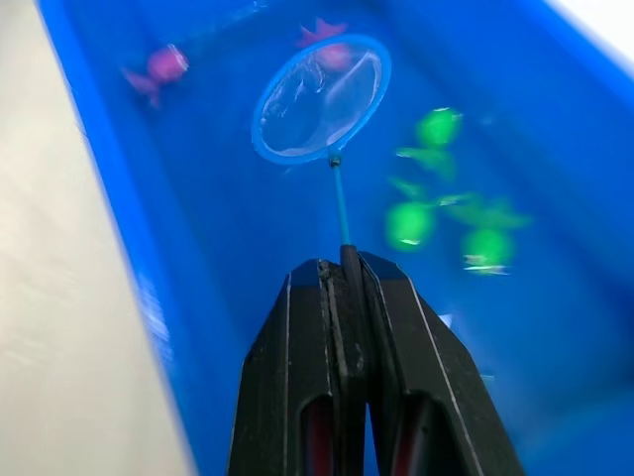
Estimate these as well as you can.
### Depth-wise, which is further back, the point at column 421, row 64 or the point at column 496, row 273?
the point at column 421, row 64

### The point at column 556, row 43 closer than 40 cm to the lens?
yes

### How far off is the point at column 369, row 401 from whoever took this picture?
6.5 cm

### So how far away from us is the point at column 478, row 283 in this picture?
17.0 cm

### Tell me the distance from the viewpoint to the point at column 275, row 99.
18.7 cm

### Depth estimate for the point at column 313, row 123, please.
18.3 cm

